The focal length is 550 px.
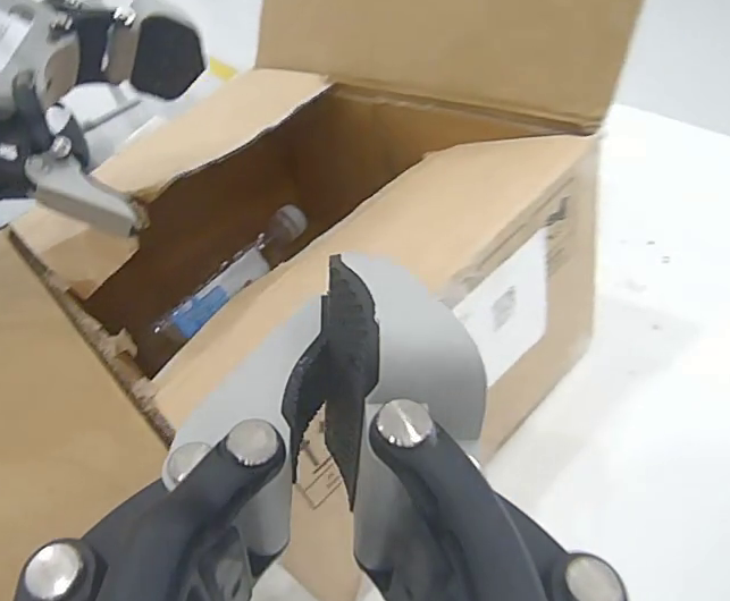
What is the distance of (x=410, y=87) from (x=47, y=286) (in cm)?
25.1

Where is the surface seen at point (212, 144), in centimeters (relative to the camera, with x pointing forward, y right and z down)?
(35.1, -10.1, -10.2)

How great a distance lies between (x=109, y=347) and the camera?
9.36 inches

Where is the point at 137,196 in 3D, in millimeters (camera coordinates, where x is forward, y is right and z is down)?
(322, -139, -62)

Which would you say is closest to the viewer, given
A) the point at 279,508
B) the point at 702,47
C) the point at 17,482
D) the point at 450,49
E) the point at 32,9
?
the point at 279,508

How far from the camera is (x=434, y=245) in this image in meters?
0.238

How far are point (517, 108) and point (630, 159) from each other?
0.240m

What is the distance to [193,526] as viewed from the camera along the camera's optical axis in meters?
0.070

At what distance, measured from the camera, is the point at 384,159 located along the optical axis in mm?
397

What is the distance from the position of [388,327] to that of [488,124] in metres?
0.251

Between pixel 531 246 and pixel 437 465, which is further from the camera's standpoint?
pixel 531 246

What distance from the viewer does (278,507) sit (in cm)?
8.5

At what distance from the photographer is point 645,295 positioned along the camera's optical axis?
0.384 metres

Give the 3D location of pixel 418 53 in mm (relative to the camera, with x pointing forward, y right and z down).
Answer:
(351, 33, -159)

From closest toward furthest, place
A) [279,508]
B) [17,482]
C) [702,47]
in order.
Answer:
[279,508] → [17,482] → [702,47]

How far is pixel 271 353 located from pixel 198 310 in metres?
0.311

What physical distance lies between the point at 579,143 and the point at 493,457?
0.603 ft

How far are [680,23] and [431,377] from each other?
2226 mm

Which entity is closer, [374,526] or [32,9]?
[374,526]

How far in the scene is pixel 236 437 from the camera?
85mm

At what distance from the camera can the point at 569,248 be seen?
0.278 metres

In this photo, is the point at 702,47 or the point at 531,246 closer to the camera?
the point at 531,246

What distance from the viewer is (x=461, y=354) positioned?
0.099 m
